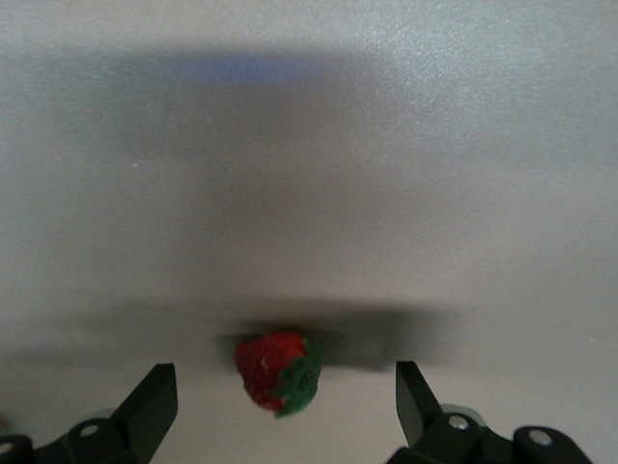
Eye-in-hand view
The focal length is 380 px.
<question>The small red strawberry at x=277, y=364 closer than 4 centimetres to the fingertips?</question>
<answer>yes</answer>
